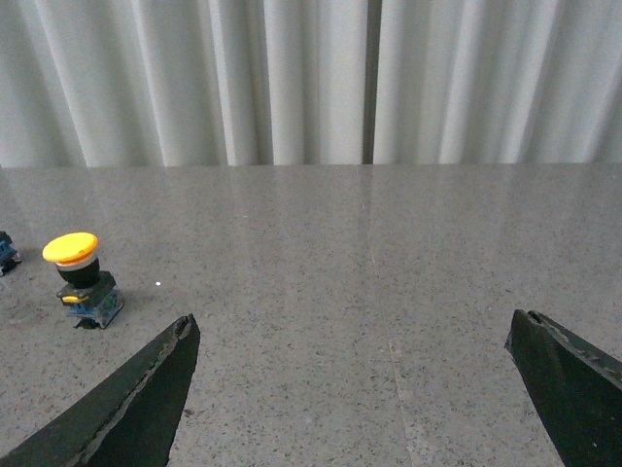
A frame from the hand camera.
Depth to pixel column 109, row 432, please.
Answer: 6.3 centimeters.
Could you estimate how far pixel column 368, row 447 is from the camera?
Answer: 23.9 centimeters.
So how far away from us is pixel column 227, row 293 in this picture?
Answer: 37.1 centimeters.
How far does pixel column 262, row 347 lie from the point of view of this shot?
Answer: 31.1 centimeters.
What's the depth of pixel column 401, row 125 in this frame?
Answer: 67.1 centimeters.
